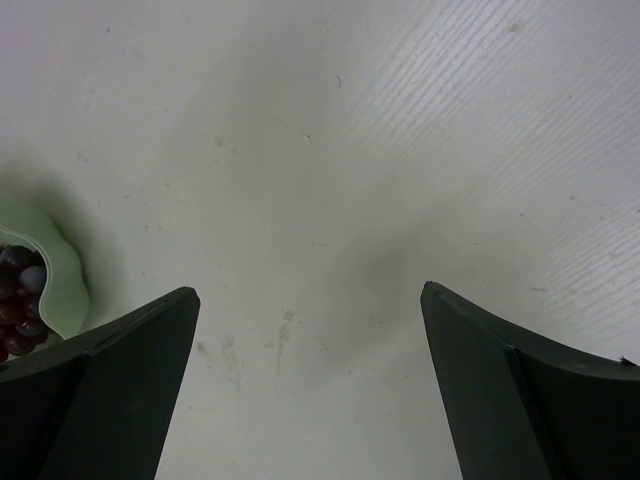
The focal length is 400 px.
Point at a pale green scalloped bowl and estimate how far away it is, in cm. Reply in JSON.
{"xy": [27, 227], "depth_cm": 29.9}
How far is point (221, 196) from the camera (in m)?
0.28
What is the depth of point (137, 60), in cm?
27.6
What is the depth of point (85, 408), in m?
0.08
